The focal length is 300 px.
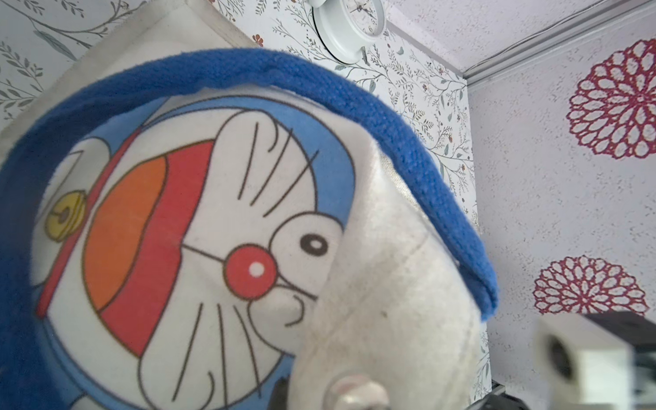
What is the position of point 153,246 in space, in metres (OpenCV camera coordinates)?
(-0.071, 0.016, 0.114)

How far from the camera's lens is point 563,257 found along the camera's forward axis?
68.8 centimetres

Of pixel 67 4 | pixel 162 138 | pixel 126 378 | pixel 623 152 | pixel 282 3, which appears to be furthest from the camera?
pixel 623 152

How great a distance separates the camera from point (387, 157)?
121 mm

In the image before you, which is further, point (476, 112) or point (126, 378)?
point (476, 112)

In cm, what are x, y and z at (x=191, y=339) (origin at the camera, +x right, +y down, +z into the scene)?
(-5.3, 4.9, 10.8)

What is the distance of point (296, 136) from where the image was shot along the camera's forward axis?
128 millimetres

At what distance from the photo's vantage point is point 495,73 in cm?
81.1

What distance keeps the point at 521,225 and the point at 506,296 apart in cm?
16.6

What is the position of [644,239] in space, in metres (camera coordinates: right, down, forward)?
(0.587, 0.064, 0.606)

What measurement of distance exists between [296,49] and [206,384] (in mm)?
411

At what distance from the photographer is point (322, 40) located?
45.9 cm

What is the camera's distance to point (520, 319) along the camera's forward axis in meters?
0.732

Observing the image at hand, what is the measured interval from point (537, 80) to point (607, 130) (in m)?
0.182

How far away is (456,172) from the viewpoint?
0.708 metres

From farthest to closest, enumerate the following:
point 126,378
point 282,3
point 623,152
point 623,152 → point 282,3 → point 126,378

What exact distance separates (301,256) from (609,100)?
823 millimetres

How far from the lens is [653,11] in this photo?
2.086 feet

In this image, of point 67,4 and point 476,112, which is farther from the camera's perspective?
point 476,112

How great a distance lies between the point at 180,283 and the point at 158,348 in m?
0.025

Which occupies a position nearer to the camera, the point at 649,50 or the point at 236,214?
the point at 236,214

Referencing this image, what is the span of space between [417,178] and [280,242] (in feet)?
0.191

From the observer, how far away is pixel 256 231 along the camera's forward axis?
0.116 metres
